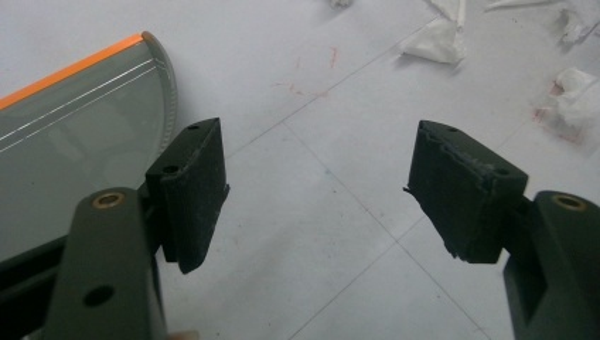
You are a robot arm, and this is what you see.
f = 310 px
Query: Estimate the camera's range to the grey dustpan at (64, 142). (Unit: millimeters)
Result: 181
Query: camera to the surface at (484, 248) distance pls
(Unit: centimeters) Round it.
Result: 8
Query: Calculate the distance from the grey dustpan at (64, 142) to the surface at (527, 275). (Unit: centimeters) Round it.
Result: 23
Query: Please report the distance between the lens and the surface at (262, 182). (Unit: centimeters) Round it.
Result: 17
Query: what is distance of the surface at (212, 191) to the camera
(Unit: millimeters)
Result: 99
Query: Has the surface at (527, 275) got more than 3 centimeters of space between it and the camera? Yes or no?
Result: Yes
